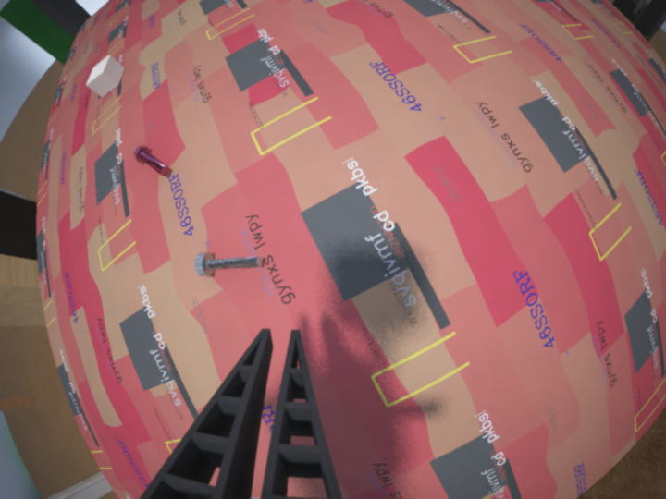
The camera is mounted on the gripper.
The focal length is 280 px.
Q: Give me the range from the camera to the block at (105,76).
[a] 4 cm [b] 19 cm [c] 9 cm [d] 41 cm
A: b
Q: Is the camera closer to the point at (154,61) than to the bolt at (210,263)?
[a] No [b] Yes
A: a
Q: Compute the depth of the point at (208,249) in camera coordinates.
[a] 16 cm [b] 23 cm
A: a
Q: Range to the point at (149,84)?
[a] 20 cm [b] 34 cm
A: a
